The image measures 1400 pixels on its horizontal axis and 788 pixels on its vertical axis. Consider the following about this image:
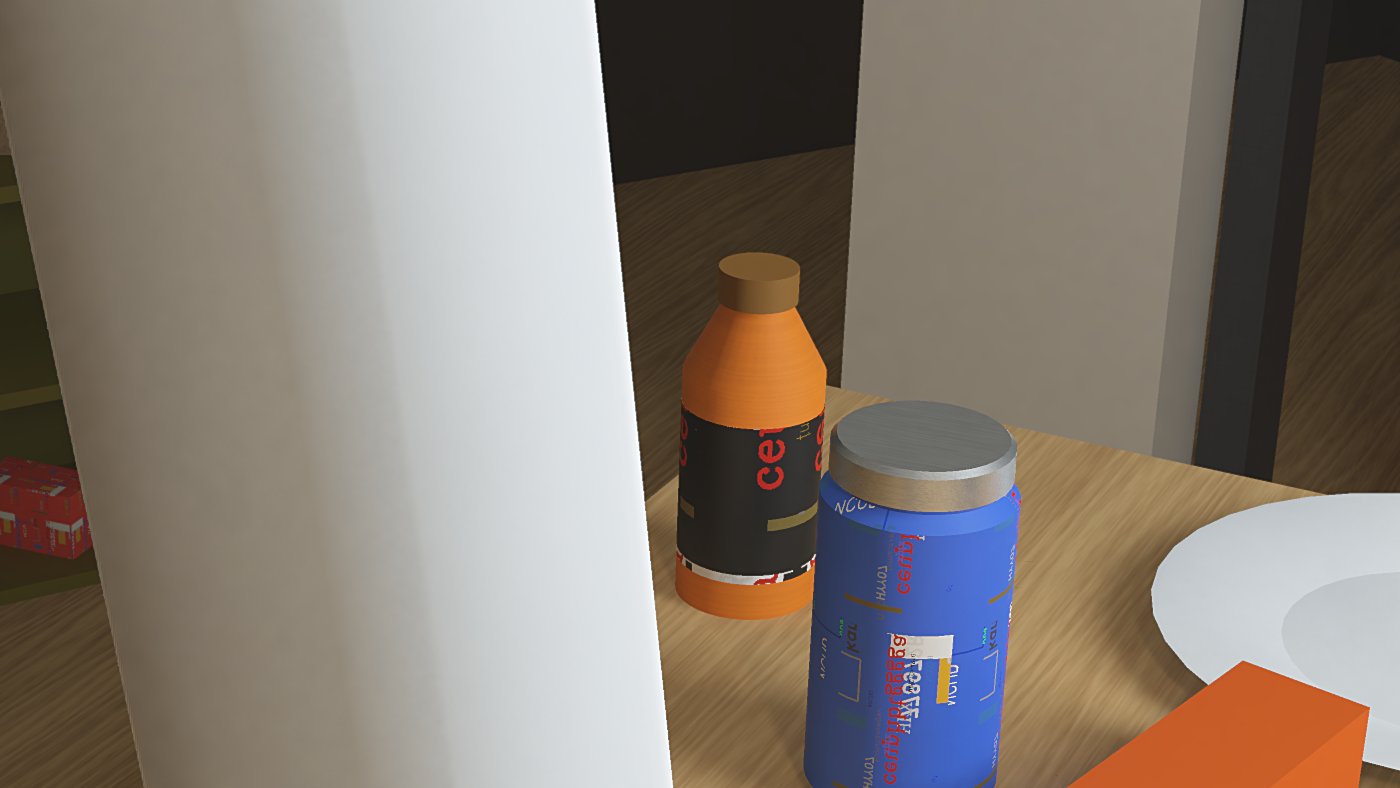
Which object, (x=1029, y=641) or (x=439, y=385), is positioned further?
(x=1029, y=641)

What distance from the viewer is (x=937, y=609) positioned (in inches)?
34.80

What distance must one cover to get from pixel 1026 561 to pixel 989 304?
1620 millimetres

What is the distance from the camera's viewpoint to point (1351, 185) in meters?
4.315

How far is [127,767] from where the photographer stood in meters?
2.606

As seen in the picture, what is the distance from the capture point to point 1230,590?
106.7 centimetres

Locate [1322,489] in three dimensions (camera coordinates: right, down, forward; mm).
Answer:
(733, 112, 3273)

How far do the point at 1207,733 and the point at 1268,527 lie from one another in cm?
22.6

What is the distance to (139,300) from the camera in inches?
13.59

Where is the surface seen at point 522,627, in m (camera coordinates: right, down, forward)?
(-0.024, 0.031, 0.372)

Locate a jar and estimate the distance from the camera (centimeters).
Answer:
(911, 599), 88.3 centimeters

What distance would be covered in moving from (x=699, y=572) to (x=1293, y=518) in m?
0.250

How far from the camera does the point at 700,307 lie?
3742 mm

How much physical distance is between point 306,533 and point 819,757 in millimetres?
585

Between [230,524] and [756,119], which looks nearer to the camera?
[230,524]

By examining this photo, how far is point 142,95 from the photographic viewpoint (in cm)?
33.0

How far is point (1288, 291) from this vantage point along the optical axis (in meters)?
2.832

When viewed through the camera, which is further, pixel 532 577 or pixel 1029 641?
pixel 1029 641
